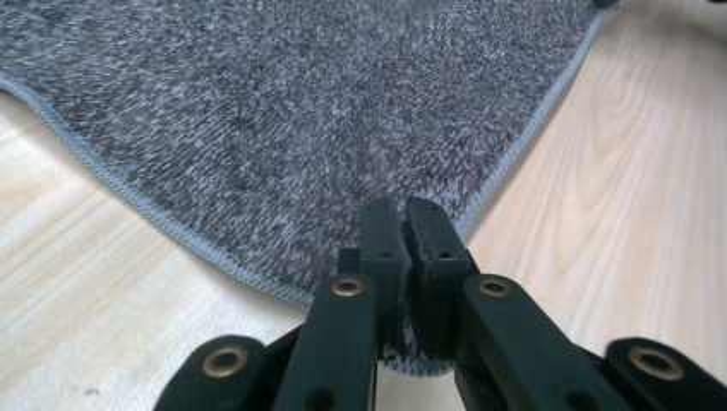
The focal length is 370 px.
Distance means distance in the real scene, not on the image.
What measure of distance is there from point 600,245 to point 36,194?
216mm

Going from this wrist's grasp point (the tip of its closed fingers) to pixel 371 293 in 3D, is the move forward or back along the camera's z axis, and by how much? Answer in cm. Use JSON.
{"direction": "back", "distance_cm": 4.4}

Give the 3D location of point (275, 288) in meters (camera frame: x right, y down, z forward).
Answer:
(-0.023, 0.022, 0.099)

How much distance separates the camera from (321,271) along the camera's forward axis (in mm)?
108

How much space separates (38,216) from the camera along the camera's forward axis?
12.1 centimetres

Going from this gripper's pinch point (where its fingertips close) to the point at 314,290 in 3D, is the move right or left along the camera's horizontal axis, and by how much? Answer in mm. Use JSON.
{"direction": "left", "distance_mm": 24}

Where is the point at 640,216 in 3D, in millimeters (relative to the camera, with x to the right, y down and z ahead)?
(129, 6, 171)

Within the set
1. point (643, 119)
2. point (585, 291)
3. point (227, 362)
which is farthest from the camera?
point (643, 119)

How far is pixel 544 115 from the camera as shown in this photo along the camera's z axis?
18.7 centimetres

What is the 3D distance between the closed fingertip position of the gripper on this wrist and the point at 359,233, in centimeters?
1.6

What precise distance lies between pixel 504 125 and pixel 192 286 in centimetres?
15.1

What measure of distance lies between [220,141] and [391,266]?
9.4cm

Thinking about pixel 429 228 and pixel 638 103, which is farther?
pixel 638 103

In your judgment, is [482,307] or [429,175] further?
[429,175]

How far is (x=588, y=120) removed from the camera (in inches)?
8.06

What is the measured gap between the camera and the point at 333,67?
0.178m

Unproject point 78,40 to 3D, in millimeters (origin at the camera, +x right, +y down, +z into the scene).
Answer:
(-126, -73, 164)

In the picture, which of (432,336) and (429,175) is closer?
(432,336)

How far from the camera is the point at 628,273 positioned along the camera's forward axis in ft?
0.500

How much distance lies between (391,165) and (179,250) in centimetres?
8.3

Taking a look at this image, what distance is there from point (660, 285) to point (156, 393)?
0.188m

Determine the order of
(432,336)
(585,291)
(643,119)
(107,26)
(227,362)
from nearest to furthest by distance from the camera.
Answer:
(227,362) < (432,336) < (585,291) < (107,26) < (643,119)

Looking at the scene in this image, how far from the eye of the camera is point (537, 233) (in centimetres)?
15.5

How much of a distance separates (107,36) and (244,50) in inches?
2.40

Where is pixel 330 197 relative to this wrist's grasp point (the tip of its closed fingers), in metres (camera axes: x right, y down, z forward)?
(-0.022, -0.009, 0.018)

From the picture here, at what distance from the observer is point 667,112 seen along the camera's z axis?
224 mm

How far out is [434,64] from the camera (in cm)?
19.2
